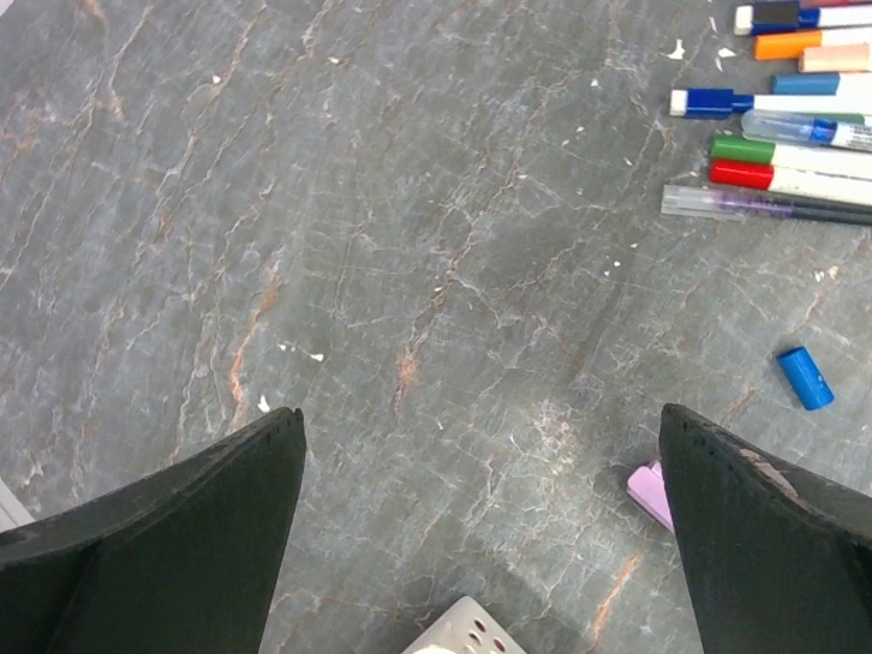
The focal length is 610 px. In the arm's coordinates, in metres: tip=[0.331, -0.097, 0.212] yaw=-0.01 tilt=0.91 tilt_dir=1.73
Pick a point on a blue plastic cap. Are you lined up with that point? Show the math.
Blue plastic cap: pixel (816, 396)
Where the gripper would land, going straight down: (561, 375)
Offset right in the image ≈ 0.129 m
Offset up in the image ≈ -0.011 m
Image right, in the arm's axes = (cos(yaw), sin(yaw)) = (cos(-0.01), sin(-0.01)) = (1.000, -0.010)
Image up, in the arm's axes = (-sin(yaw), cos(yaw)) = (0.010, 1.000)
Move = offset right × image right + offset up × image up = 0.129 × (1.000, -0.010) + (-0.011) × (0.010, 1.000) = (0.129, -0.012) m
New position = tip + move = (0.331, -0.097) + (0.129, -0.012) = (0.460, -0.109) m
Length of the move = √(0.129² + (-0.012)²) = 0.130 m
Lined up (within 0.02 m)? 0.130 ≥ 0.02, so no
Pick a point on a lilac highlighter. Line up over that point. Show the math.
Lilac highlighter: pixel (646, 486)
Where the gripper would land, going straight down: (561, 375)
Offset right in the image ≈ 0.046 m
Offset up in the image ≈ -0.058 m
Image right, in the arm's axes = (cos(yaw), sin(yaw)) = (cos(-0.01), sin(-0.01)) = (1.000, -0.010)
Image up, in the arm's axes = (-sin(yaw), cos(yaw)) = (0.010, 1.000)
Move = offset right × image right + offset up × image up = 0.046 × (1.000, -0.010) + (-0.058) × (0.010, 1.000) = (0.045, -0.058) m
New position = tip + move = (0.331, -0.097) + (0.045, -0.058) = (0.376, -0.155) m
Length of the move = √(0.045² + (-0.058)²) = 0.073 m
Lined up already (within 0.02 m)? 0.073 ≥ 0.02, so no
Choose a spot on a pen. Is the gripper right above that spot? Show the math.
Pen: pixel (713, 204)
Where the gripper would land, going straight down: (561, 375)
Offset right in the image ≈ 0.081 m
Offset up in the image ≈ 0.090 m
Image right, in the arm's axes = (cos(yaw), sin(yaw)) = (cos(-0.01), sin(-0.01)) = (1.000, -0.010)
Image up, in the arm's axes = (-sin(yaw), cos(yaw)) = (0.010, 1.000)
Move = offset right × image right + offset up × image up = 0.081 × (1.000, -0.010) + 0.090 × (0.010, 1.000) = (0.082, 0.089) m
New position = tip + move = (0.331, -0.097) + (0.082, 0.089) = (0.413, -0.008) m
Length of the move = √(0.082² + 0.089²) = 0.121 m
Lined up (within 0.02 m)? 0.121 ≥ 0.02, so no
